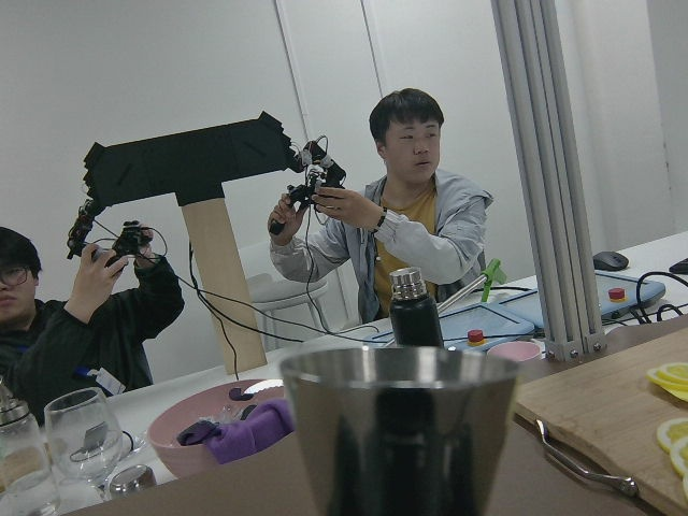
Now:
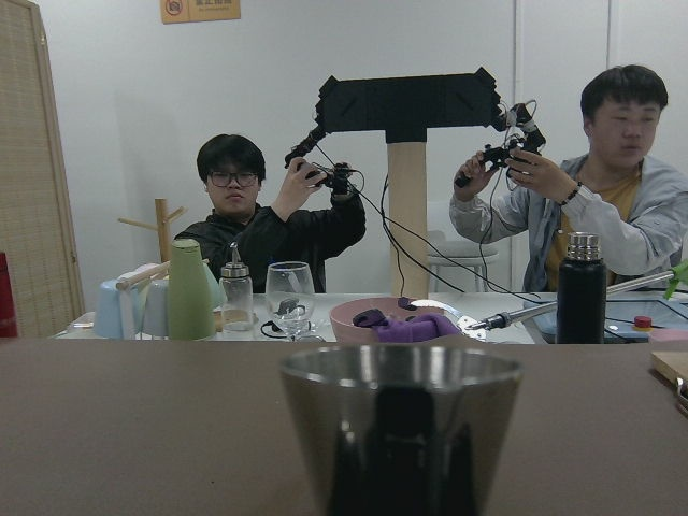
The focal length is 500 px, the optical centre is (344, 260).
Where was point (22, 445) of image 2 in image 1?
out of view
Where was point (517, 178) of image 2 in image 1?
[327, 213]
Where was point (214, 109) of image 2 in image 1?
out of view
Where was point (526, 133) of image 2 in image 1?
[325, 169]
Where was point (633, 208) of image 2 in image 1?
[437, 218]
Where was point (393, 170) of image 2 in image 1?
[195, 234]
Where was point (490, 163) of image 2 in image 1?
[298, 203]
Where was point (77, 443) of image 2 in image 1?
out of view
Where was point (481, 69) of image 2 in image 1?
[263, 113]
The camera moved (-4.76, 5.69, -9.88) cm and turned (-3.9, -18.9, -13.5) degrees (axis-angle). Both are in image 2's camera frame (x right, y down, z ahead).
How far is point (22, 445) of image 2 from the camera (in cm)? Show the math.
In image 1: out of view, so can't triangulate
Depth by eye ≈ 44.5 cm
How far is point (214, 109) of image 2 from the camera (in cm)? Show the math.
In image 1: out of view, so can't triangulate
Depth by eye ≈ 249.7 cm
